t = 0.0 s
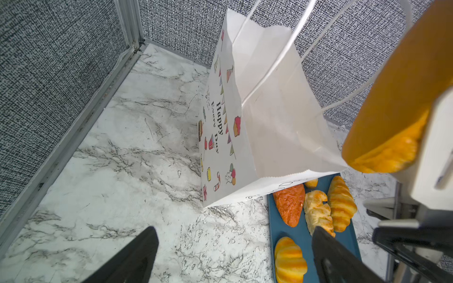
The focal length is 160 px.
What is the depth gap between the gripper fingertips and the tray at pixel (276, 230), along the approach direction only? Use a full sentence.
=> The axial distance from the jaws to the tray at pixel (276, 230) is 197 millimetres.
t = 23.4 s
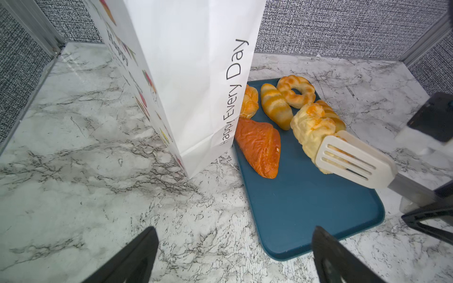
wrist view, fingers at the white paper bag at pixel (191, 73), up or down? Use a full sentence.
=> In the camera picture, the jaws need to travel toward the white paper bag at pixel (191, 73) by going up.
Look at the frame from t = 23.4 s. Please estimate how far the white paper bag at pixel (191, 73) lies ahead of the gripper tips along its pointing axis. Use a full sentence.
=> The white paper bag at pixel (191, 73) lies ahead of the gripper tips, along the gripper axis, by 83 millimetres.
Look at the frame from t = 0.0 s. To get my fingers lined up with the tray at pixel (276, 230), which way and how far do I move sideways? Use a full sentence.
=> The horizontal offset in the image from the tool tip to the tray at pixel (276, 230) is 110 millimetres right.
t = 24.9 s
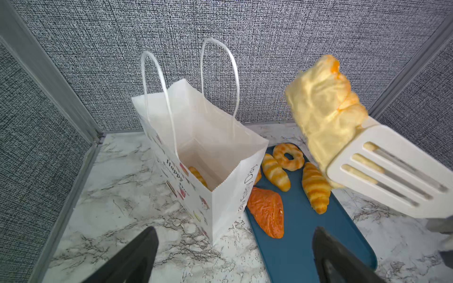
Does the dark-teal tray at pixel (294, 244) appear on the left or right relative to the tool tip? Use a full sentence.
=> With the gripper as reference, the dark-teal tray at pixel (294, 244) sits to the right.
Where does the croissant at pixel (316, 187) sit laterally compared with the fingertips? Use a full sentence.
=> The left/right displacement of the croissant at pixel (316, 187) relative to the tool tip is 237 millimetres right.
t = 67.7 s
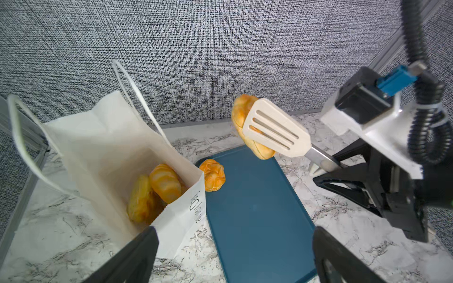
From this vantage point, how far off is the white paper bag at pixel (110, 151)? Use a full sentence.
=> The distance from the camera to the white paper bag at pixel (110, 151) is 308 millimetres.
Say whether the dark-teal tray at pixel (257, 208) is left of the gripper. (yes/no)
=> No
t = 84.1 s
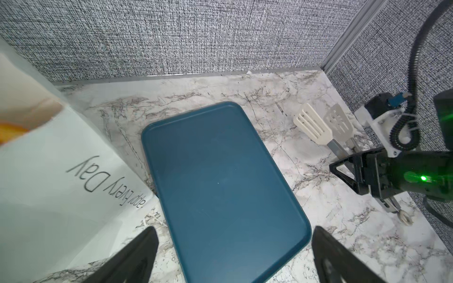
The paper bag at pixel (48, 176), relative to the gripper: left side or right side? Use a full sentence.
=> Relative to the gripper, the paper bag at pixel (48, 176) is on the left.
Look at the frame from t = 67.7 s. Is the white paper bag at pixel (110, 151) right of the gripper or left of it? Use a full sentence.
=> To reach the white paper bag at pixel (110, 151), the hand has to go left.
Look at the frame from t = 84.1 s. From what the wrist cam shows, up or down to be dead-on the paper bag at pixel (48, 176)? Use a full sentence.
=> For the fingers to point right at the paper bag at pixel (48, 176), the wrist-cam view says move up.
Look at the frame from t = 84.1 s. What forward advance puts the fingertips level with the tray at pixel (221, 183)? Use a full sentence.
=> The forward offset of the tray at pixel (221, 183) from the gripper's fingertips along the gripper's axis is 220 millimetres.
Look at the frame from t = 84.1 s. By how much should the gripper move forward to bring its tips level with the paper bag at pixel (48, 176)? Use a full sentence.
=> Counting only the direction the gripper points, the paper bag at pixel (48, 176) is ahead of the jaw tips by 22 millimetres.
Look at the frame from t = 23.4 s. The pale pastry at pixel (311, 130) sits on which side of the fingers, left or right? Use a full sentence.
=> To center on the pale pastry at pixel (311, 130), the arm must translate right.
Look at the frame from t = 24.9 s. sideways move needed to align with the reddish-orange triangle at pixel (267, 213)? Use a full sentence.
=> Relative to the jaws, the side-to-side position of the reddish-orange triangle at pixel (267, 213) is 87 millimetres right.
